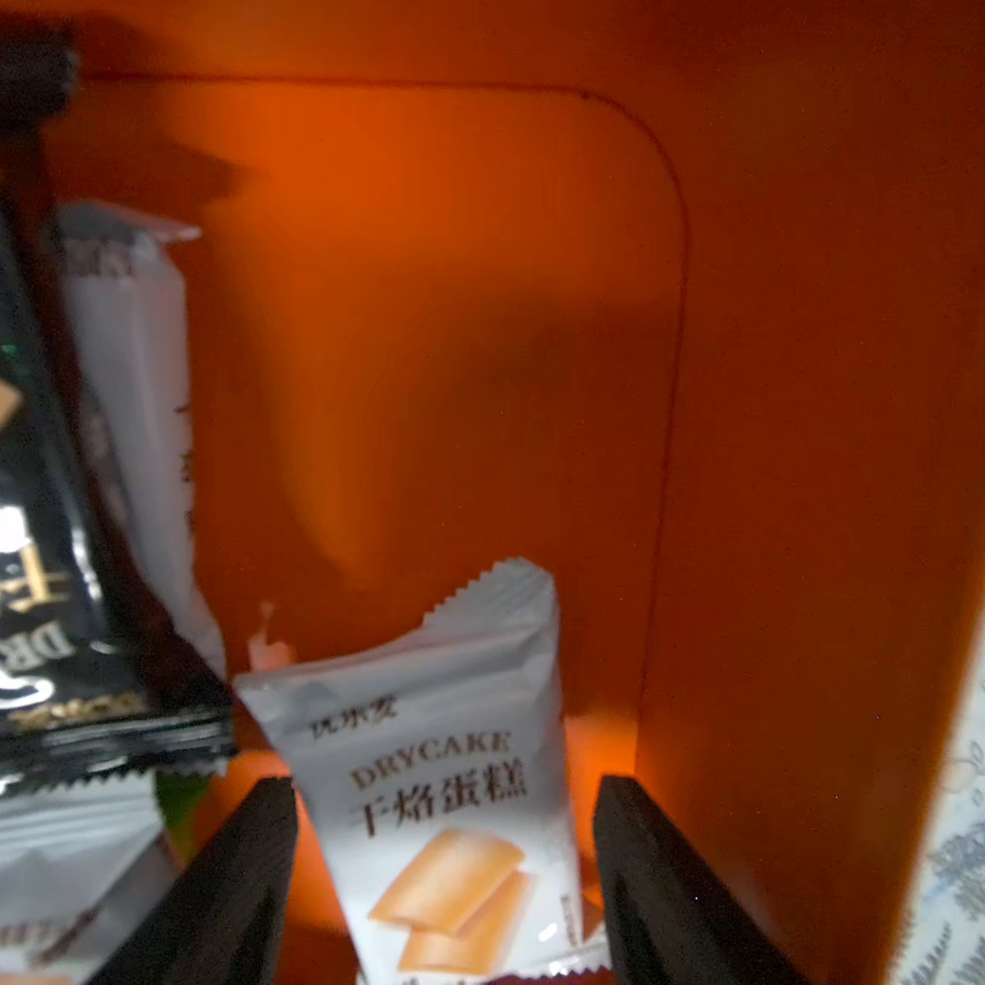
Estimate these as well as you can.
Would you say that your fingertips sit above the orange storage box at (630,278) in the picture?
No.

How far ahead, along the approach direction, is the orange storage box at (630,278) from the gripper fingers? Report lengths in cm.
Something like 3.4 centimetres.

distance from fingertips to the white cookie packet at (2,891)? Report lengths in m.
Looks like 0.065 metres.

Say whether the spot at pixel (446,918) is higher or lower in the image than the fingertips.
The spot at pixel (446,918) is lower in the image.

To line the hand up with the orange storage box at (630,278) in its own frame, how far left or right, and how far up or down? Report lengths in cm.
Shift 3.0 centimetres right and 7.7 centimetres up.

